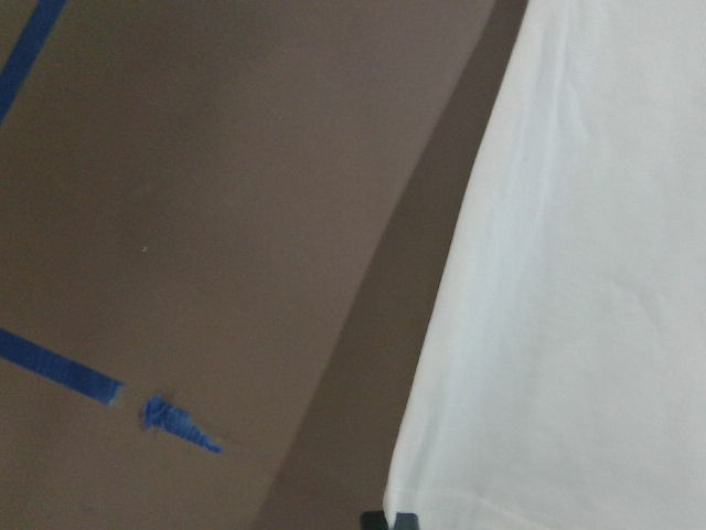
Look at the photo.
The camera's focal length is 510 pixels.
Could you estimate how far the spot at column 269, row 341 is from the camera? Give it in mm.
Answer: 202
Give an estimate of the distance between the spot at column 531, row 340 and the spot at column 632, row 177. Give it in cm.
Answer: 8.0
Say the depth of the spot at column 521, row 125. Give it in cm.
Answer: 21.2
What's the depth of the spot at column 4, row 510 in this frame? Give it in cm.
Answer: 19.4
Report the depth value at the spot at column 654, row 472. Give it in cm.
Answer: 20.5
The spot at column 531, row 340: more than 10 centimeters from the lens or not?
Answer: Yes
